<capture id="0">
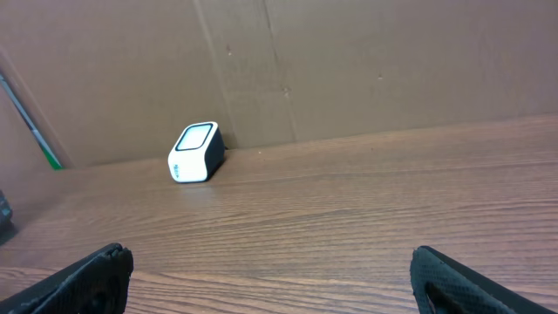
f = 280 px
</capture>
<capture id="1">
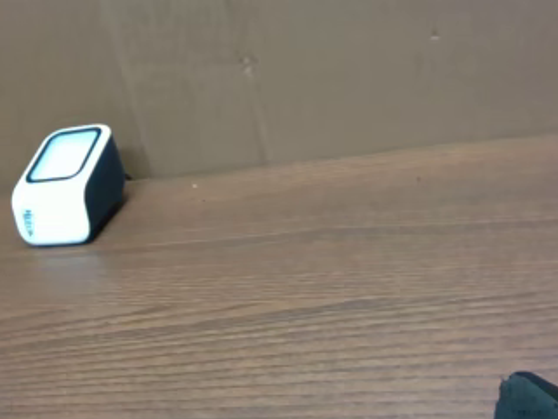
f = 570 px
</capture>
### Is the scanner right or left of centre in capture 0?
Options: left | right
left

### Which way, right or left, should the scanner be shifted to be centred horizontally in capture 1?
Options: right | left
right

